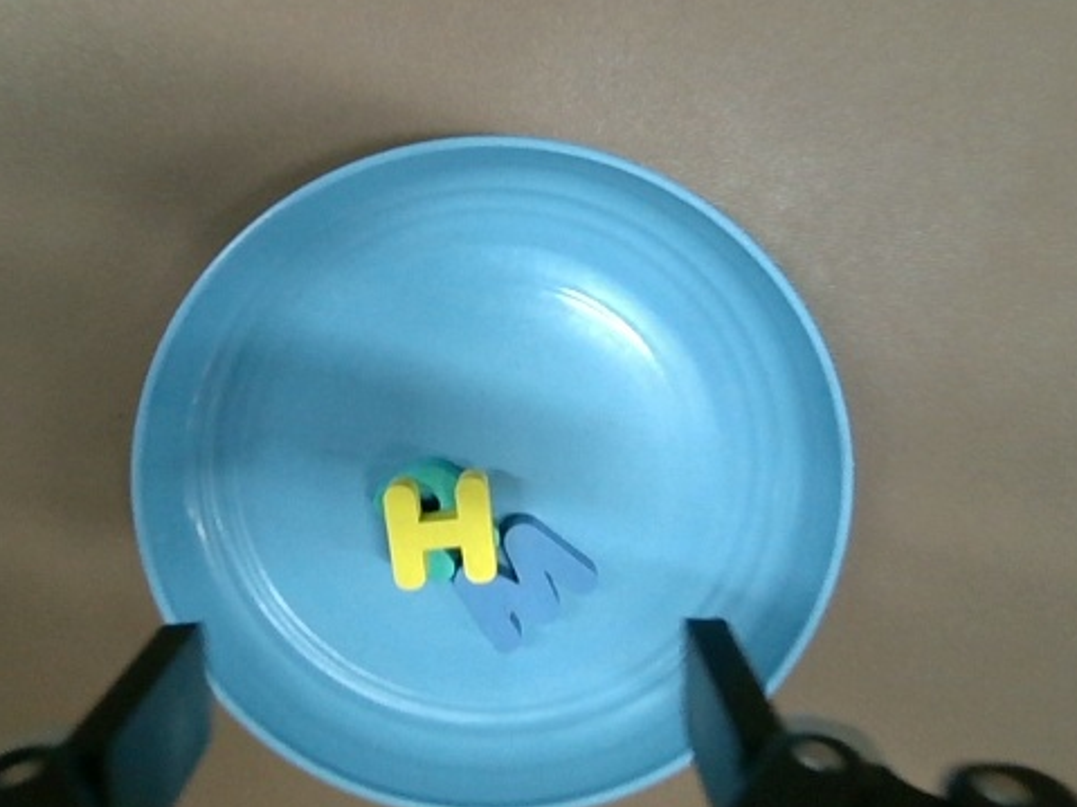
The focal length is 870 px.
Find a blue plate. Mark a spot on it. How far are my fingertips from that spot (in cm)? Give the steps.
Where the fingertips would meet: pixel (446, 637), depth ≈ 16.4 cm
Blue plate: pixel (516, 306), depth ≈ 24.8 cm
Ahead = object depth - fingertip depth = 24.8 - 16.4 = 8.4 cm
Right of the fingertips ≈ 1.4 cm
Down from the fingertips ≈ -6.4 cm
Total distance = √(ahead² + right² + down²) = √(8.4² + 1.4² + (-6.4)²) = 10.7 cm
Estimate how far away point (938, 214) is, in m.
0.252
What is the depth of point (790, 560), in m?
0.252
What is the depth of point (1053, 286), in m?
0.256
